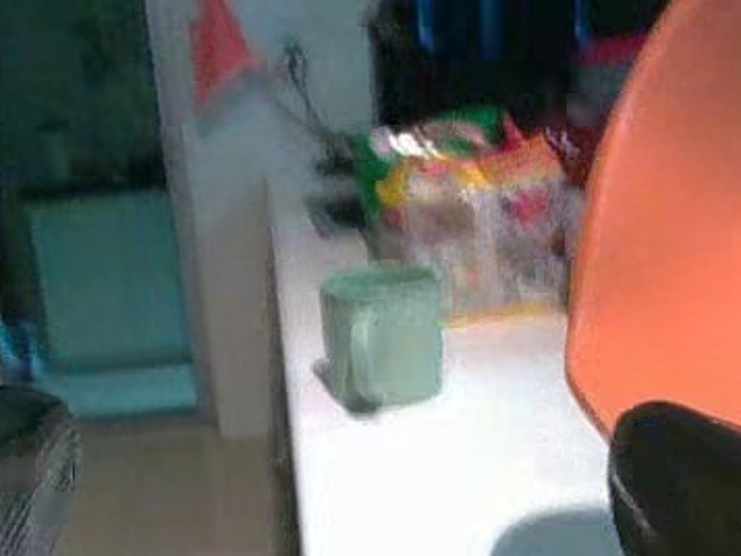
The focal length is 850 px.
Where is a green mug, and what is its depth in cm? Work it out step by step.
Location: (387, 335)
Edge pixels: (324, 338), (443, 338)
Span in the image = 443 - 324 = 119 px
Actual span: about 7.4 cm
Depth = focal length * actual span / span in the image = 850 * 7.4 / 119 = 52.9 cm
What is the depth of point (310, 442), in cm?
51.5
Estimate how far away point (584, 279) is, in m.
0.241
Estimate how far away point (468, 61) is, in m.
0.808
